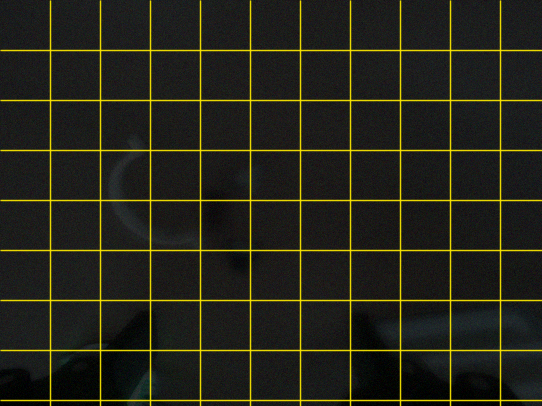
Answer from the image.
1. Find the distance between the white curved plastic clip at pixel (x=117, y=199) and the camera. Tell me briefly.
Estimated at 50.2 cm.
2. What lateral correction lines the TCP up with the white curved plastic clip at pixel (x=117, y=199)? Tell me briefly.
22.9 cm left.
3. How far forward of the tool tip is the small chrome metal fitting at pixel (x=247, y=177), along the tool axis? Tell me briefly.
32.3 cm ahead.
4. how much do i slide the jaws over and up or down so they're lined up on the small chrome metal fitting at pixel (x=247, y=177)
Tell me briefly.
You'd go 2.9 cm left and 7.7 cm up.
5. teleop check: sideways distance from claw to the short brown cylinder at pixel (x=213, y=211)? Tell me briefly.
8.0 cm left or so.
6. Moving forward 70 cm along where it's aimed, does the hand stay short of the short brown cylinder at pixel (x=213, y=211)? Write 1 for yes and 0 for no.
0
